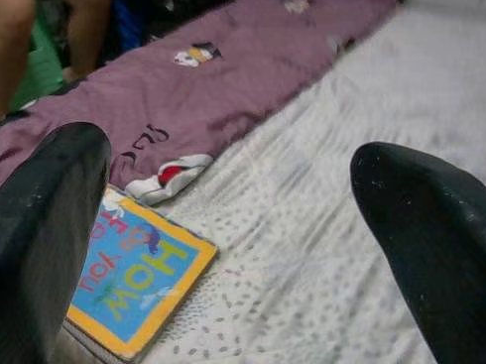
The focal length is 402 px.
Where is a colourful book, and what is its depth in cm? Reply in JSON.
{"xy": [142, 270], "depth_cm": 47.5}
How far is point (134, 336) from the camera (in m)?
0.411
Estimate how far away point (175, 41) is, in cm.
104.6
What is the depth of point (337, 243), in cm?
51.6
